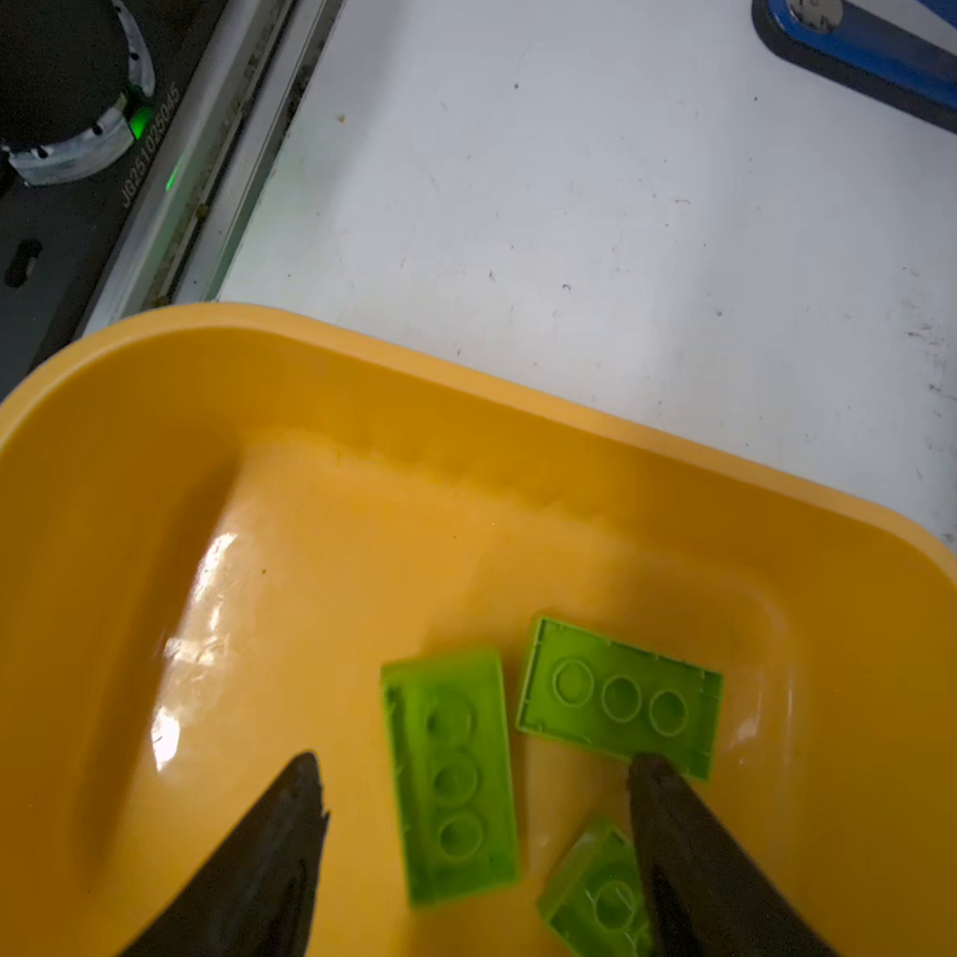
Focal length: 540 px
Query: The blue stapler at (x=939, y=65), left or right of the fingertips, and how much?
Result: 0.210 m right
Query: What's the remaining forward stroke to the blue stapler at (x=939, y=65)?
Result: Approx. 0.224 m
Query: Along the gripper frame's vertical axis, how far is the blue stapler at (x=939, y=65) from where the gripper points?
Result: 0.132 m up
